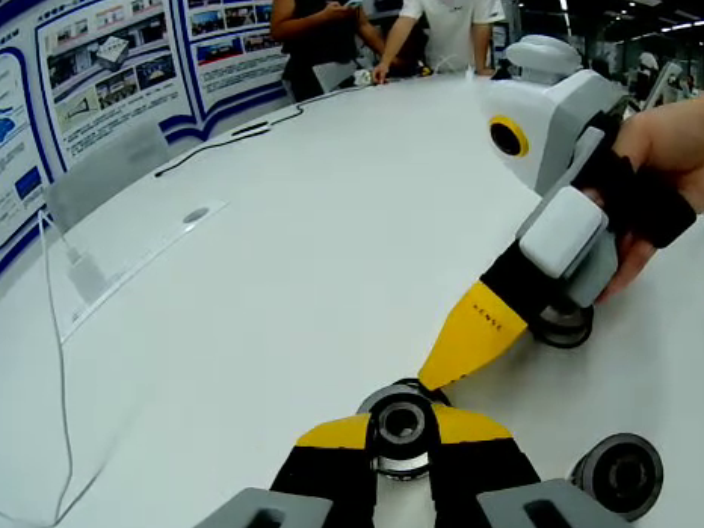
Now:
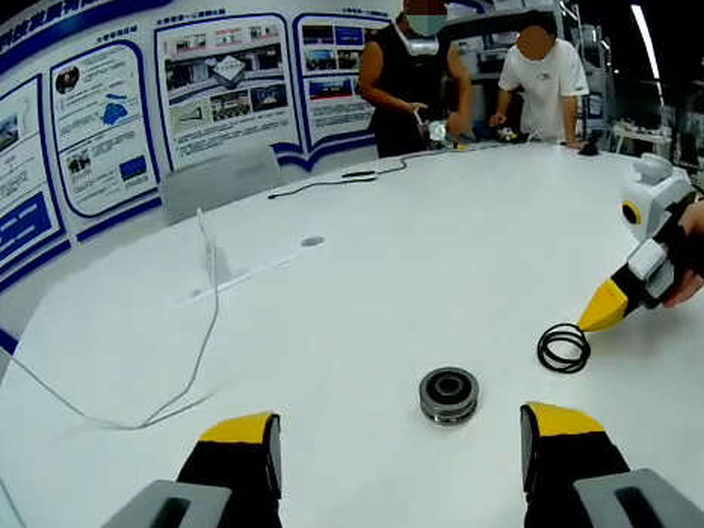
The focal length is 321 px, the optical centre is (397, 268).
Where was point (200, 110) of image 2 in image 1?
[86, 101]
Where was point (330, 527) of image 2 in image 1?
out of view
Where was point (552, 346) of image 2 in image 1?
hidden
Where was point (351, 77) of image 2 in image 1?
[240, 35]
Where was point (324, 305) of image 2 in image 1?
[207, 302]
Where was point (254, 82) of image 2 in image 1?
[139, 58]
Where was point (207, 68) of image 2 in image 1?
[90, 55]
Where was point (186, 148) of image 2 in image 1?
[77, 146]
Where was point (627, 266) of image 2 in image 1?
moved
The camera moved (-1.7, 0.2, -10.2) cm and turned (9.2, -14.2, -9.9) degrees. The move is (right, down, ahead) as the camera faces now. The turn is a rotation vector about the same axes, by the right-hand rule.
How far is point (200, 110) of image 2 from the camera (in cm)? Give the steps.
In image 1: (86, 101)
Lens distortion: too large to triangulate
Estimated depth ≈ 154.5 cm
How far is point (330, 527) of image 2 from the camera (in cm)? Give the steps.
In image 1: out of view, so can't triangulate
Estimated depth ≈ 13.8 cm
